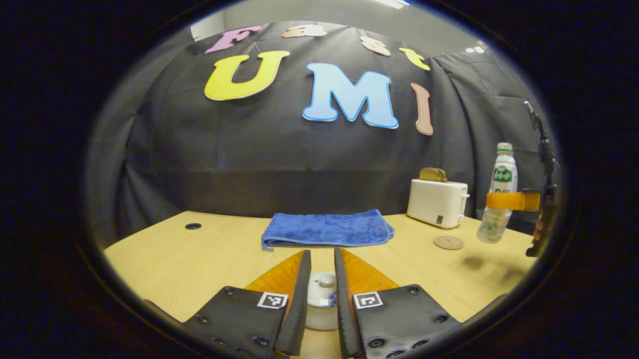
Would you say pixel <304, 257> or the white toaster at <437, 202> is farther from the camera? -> white toaster at <437, 202>
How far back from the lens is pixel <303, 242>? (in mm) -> 344
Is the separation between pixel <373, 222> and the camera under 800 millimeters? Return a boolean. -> true
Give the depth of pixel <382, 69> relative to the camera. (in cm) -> 53.6
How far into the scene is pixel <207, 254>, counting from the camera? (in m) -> 0.260
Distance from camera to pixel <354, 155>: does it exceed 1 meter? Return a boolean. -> false
